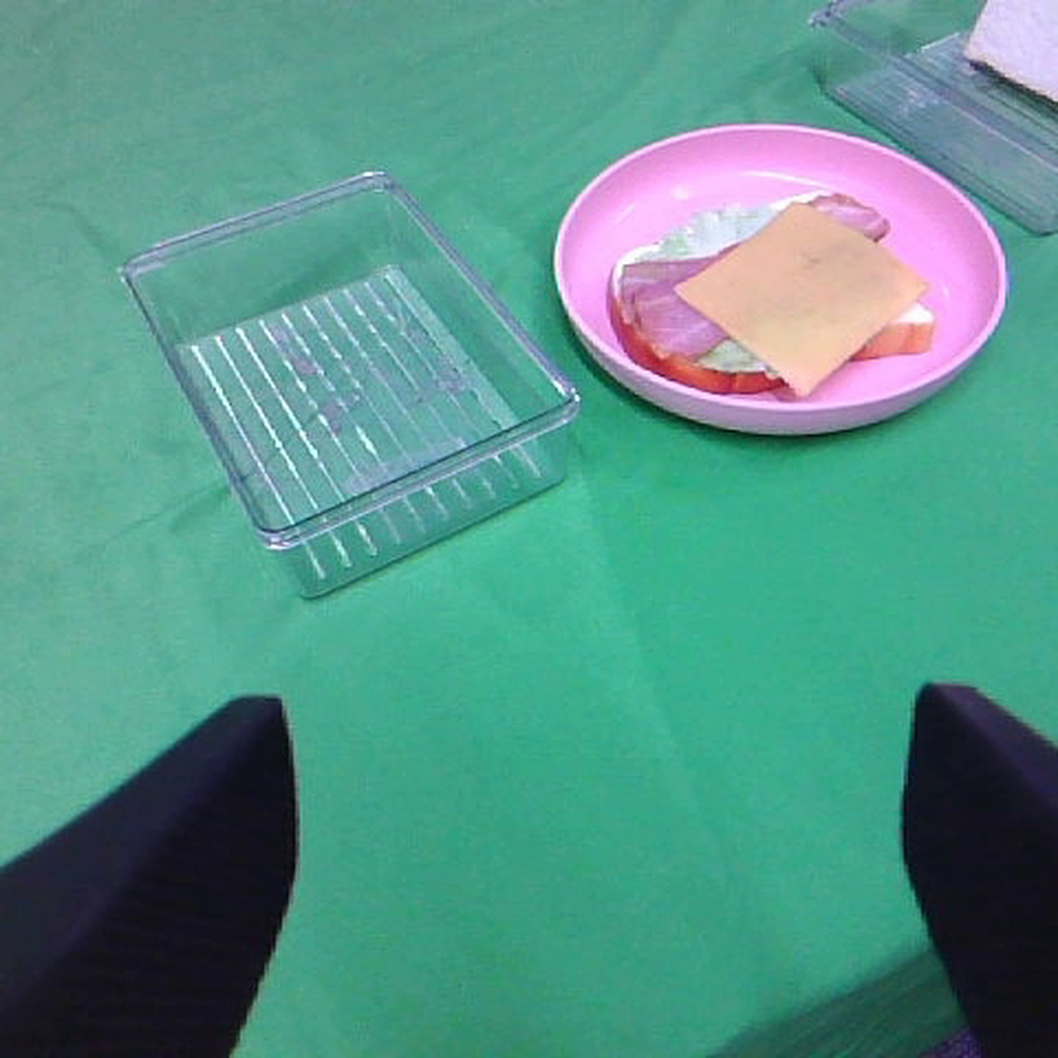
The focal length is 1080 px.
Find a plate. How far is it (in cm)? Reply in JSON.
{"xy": [715, 166], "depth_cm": 58.3}
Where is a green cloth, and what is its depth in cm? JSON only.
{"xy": [602, 728], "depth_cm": 39.3}
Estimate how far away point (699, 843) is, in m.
0.36
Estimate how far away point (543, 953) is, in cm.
34.4
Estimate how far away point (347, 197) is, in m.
0.53
